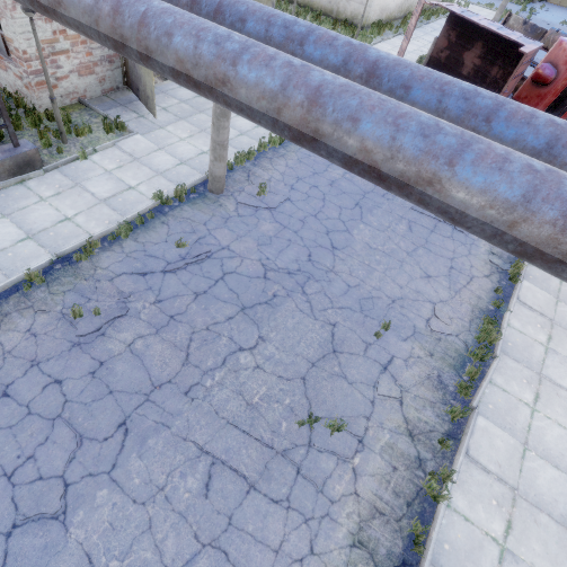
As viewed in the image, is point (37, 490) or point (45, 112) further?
point (45, 112)

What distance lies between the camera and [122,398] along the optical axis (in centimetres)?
611

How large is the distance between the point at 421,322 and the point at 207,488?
597 centimetres

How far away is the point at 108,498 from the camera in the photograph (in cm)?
510

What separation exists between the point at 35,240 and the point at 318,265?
268 inches

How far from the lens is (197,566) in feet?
15.9

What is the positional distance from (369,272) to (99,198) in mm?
7381

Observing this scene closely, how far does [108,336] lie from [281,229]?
5.29m

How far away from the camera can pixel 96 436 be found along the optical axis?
5616 millimetres

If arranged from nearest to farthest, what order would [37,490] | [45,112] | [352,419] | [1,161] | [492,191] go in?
[492,191], [37,490], [352,419], [1,161], [45,112]

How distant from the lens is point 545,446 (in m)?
7.28

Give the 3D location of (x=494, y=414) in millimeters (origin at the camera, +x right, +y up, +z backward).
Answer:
(4222, -2657, -7526)

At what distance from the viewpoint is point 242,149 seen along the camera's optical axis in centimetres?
1245

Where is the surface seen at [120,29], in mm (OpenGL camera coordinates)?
(-1548, 2382, -3381)

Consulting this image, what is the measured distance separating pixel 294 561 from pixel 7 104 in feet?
48.0

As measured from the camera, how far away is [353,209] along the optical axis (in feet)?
37.3

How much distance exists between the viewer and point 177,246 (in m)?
8.69

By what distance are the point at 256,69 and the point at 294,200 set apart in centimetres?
820

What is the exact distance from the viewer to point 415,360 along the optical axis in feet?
26.1

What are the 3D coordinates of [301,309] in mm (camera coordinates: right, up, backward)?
(388, -611, -8302)

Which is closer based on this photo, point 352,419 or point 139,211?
point 352,419

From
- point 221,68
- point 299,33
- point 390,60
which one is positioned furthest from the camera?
point 299,33

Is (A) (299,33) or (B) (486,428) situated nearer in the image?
(A) (299,33)
